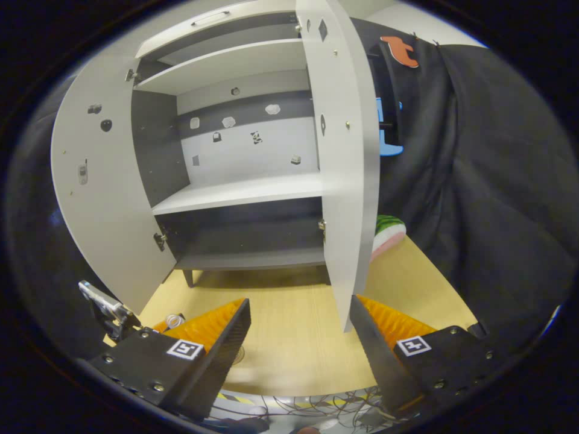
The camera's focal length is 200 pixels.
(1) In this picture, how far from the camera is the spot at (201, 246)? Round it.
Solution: roughly 66 cm
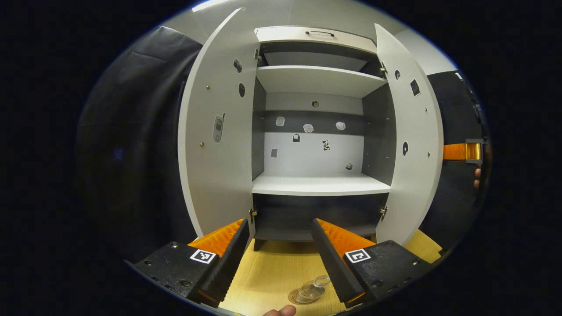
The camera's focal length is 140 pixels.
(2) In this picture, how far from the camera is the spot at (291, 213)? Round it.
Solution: roughly 58 cm
